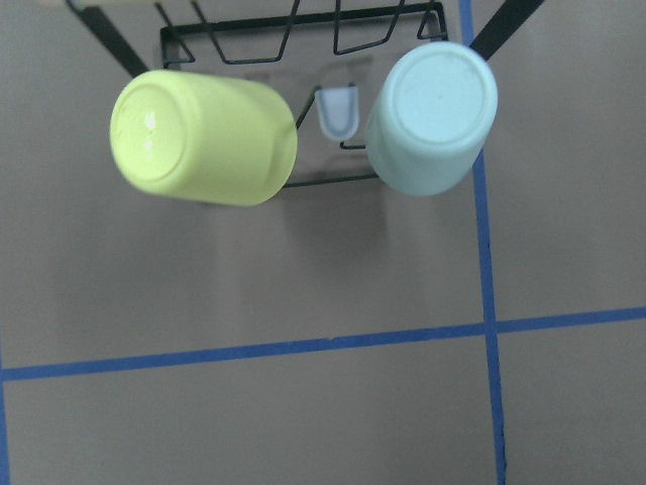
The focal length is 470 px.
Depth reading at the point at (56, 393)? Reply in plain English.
About 37.8 centimeters.
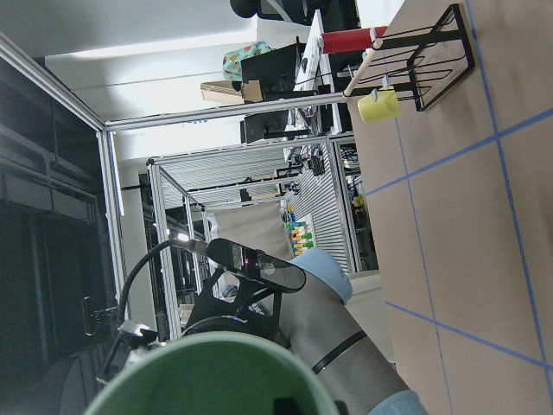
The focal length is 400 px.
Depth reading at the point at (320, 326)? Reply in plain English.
About 42.6 centimeters.
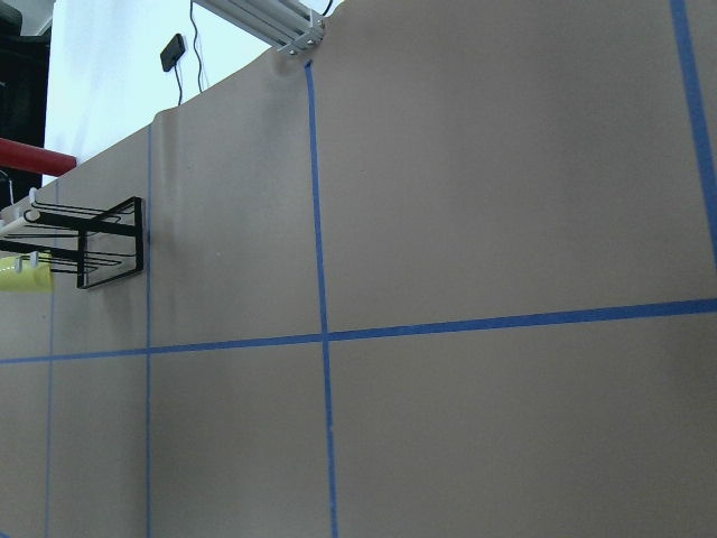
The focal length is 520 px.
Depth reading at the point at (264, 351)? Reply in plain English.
About 67.1 centimeters.
